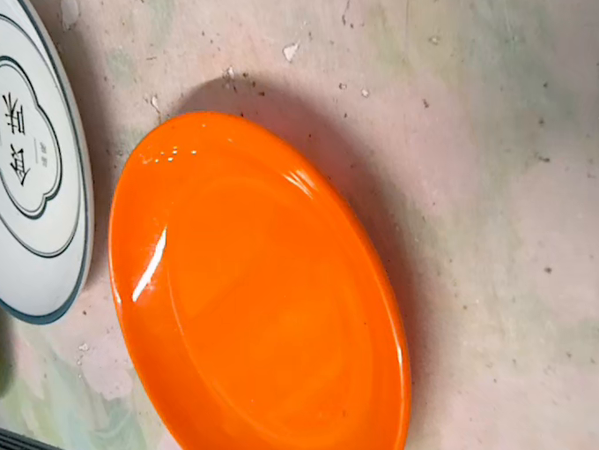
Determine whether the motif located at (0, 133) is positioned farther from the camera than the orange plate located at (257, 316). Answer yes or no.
Yes.
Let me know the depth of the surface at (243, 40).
20.8 centimetres.
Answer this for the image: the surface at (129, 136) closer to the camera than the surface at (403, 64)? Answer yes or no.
No.
